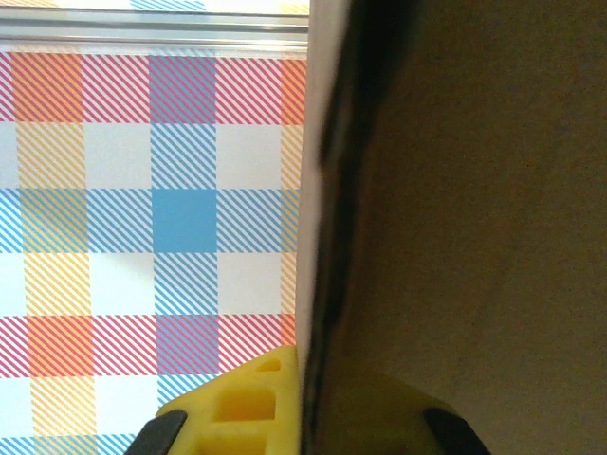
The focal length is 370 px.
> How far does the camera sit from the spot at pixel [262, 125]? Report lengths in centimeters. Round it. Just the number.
50
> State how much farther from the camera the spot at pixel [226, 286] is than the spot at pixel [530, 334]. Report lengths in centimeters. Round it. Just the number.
38
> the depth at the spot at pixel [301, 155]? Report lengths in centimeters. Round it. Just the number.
51
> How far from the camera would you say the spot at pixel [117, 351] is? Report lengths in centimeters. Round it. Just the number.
52
